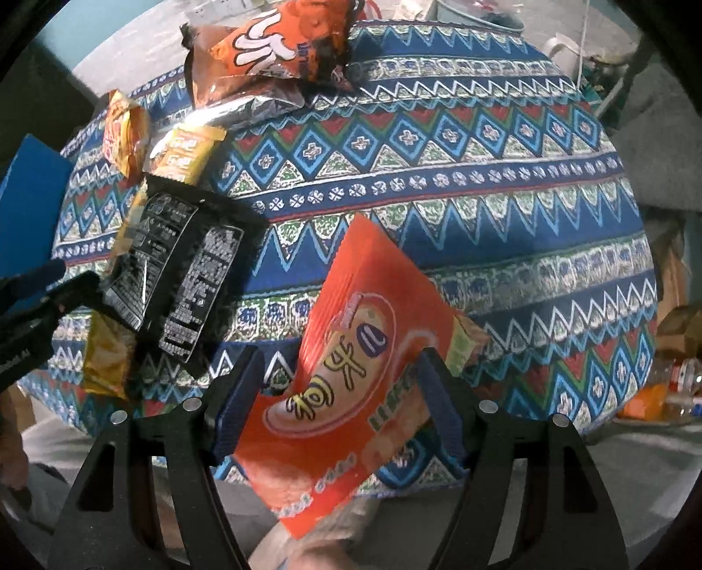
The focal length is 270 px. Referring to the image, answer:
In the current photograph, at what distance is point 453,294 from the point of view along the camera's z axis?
0.499ft

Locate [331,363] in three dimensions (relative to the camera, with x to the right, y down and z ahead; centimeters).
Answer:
(-0.3, 3.2, 10.6)

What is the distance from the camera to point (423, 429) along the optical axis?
118 millimetres

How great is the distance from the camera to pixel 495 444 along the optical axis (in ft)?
0.178

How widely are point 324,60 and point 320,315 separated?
180 millimetres

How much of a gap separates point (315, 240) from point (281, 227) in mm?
27

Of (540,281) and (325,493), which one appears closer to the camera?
(325,493)

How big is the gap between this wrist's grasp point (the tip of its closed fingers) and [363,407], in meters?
0.032

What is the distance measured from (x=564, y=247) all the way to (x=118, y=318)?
0.969ft

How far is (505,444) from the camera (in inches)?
2.10

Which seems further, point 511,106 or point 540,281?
point 511,106

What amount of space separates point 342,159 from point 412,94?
0.092 meters

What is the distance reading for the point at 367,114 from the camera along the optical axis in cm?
18.5

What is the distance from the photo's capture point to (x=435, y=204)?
0.166 metres

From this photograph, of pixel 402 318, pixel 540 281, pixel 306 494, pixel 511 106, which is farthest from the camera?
pixel 511 106

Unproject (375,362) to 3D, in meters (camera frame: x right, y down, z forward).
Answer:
(0.015, 0.033, 0.108)

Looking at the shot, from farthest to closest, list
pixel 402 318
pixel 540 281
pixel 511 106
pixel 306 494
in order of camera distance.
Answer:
pixel 511 106 → pixel 540 281 → pixel 402 318 → pixel 306 494

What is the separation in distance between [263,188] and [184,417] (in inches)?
6.44

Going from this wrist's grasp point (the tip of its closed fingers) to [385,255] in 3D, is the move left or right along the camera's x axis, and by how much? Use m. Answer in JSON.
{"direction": "right", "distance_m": 0.021}

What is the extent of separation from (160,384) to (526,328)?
0.247 m

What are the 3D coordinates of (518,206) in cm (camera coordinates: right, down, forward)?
(12.6, -5.4, 15.5)

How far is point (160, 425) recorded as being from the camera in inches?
2.45

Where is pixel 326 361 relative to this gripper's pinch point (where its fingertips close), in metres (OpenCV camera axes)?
(-0.007, -0.005, -0.023)

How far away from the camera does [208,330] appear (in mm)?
157

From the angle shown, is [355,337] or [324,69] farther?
[324,69]

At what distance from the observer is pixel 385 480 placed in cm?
11.3

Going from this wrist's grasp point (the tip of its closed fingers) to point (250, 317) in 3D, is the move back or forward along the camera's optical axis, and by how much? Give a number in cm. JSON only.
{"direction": "forward", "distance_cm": 3.2}
